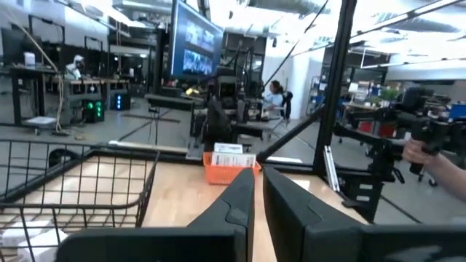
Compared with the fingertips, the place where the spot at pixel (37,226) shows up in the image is lower.
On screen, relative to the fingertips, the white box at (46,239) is lower.
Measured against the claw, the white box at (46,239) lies left.
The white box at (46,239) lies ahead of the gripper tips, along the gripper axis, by 0.14 m.
